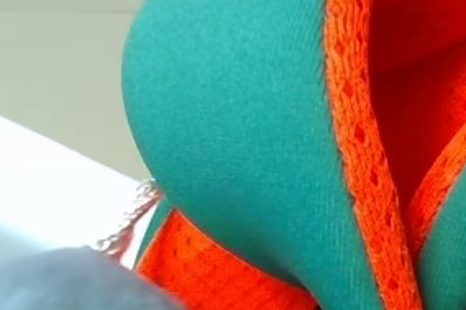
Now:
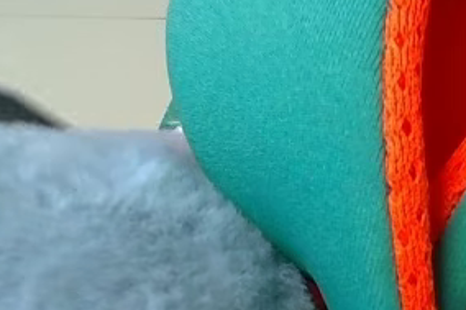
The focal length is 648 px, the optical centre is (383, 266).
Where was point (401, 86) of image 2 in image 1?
moved
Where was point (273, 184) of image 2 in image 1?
moved
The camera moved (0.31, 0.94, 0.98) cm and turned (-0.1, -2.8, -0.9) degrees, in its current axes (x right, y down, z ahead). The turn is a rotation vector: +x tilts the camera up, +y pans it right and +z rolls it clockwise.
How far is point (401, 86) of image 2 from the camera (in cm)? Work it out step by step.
Same point in image 1: it moved, so can't triangulate
Estimated depth ≈ 7.6 cm
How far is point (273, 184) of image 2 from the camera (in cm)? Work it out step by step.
Same point in image 1: it moved, so can't triangulate
Estimated depth ≈ 8.6 cm
